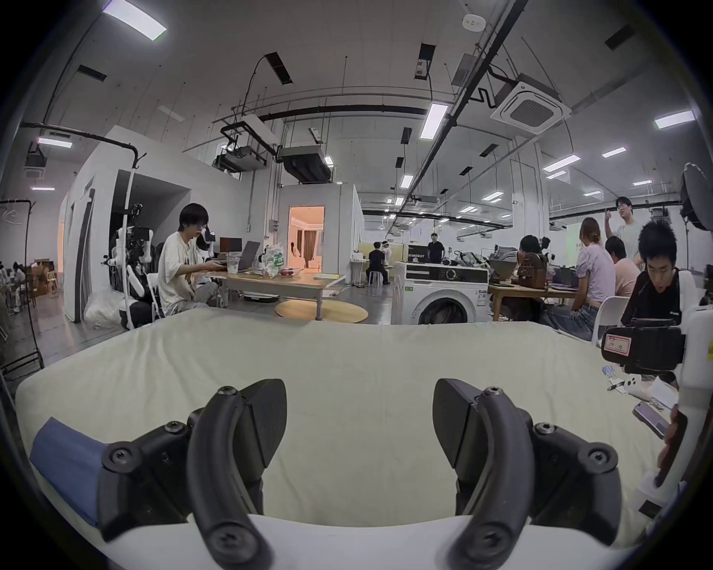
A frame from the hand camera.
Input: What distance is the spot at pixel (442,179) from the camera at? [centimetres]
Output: Approx. 750.3 cm
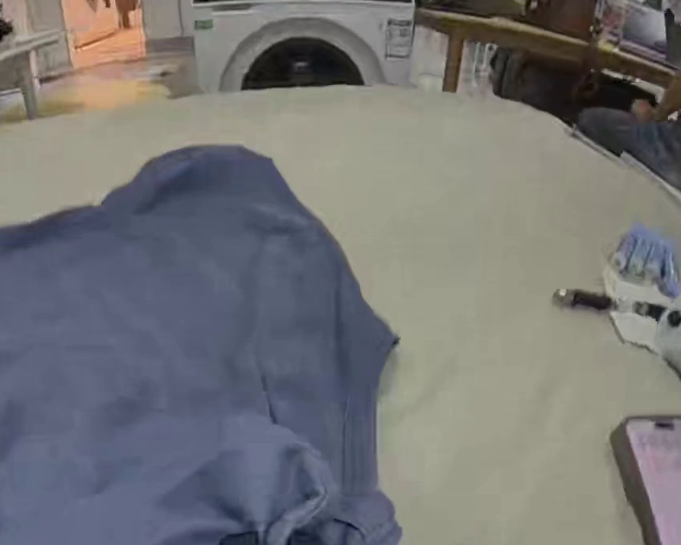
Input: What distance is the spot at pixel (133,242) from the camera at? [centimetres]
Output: Approx. 36.2 cm
